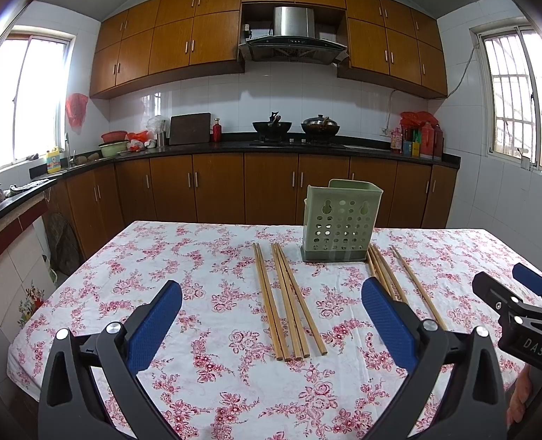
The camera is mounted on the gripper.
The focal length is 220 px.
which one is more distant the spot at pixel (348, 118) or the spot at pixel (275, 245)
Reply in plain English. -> The spot at pixel (348, 118) is deeper.
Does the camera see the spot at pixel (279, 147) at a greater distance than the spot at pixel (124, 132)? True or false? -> False.
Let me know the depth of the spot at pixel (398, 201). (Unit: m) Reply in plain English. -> Somewhere near 1.54m.
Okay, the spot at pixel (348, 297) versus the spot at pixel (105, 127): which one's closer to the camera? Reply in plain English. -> I'd say the spot at pixel (348, 297).
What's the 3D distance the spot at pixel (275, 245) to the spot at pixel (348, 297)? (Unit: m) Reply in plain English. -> Roughly 0.19m in a straight line.
